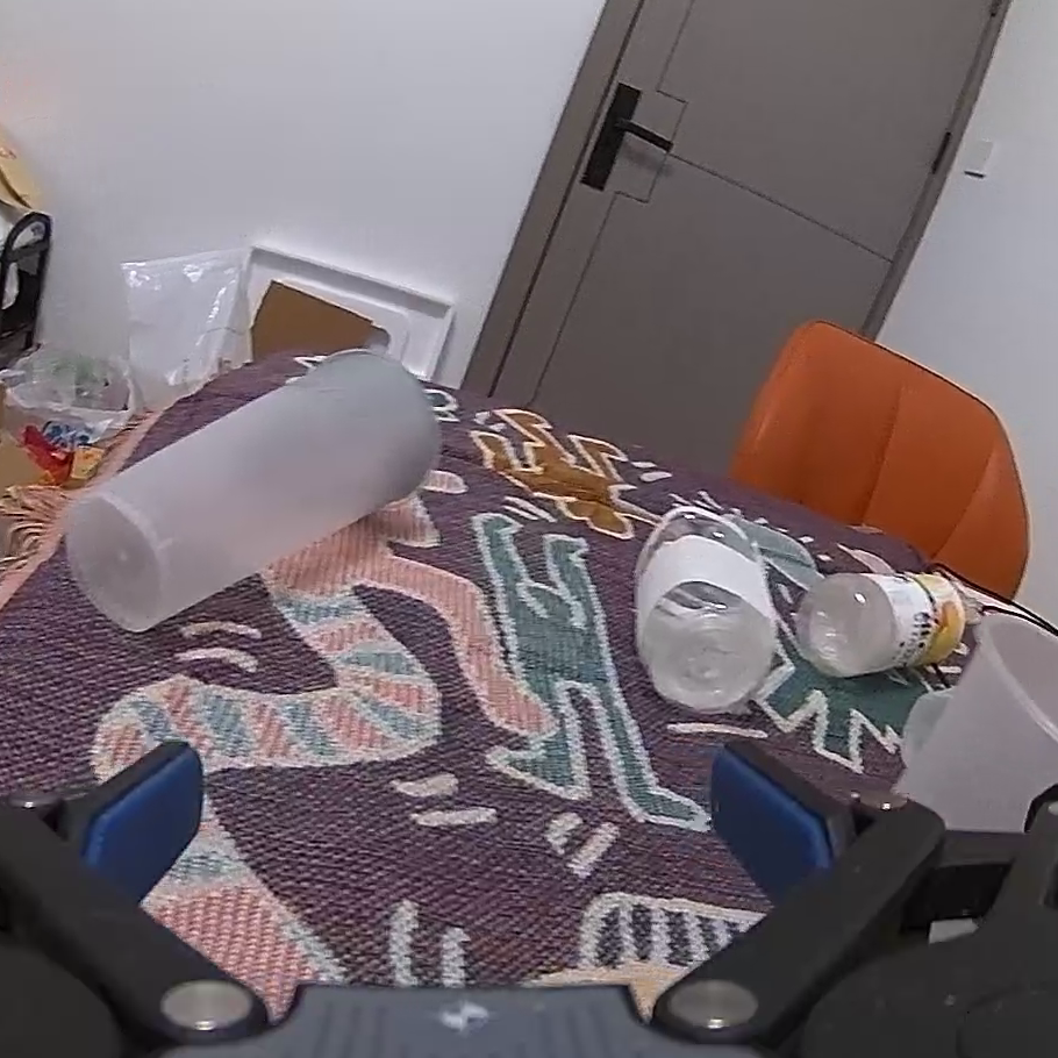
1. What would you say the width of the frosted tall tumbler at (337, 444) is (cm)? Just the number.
6.7
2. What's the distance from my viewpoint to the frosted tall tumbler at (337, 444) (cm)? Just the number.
39.0
